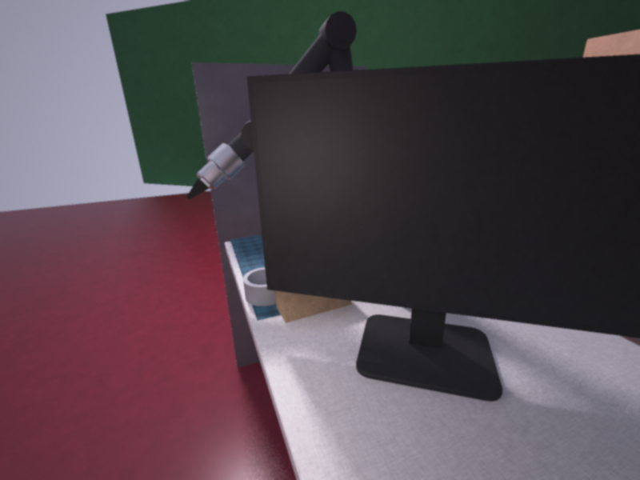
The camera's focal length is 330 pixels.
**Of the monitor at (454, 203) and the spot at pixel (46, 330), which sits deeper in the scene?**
The spot at pixel (46, 330).

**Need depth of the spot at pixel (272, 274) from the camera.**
About 59.3 cm.

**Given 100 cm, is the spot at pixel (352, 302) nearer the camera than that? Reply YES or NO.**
YES.

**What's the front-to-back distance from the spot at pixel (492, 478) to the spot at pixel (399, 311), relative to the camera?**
About 31.2 cm.

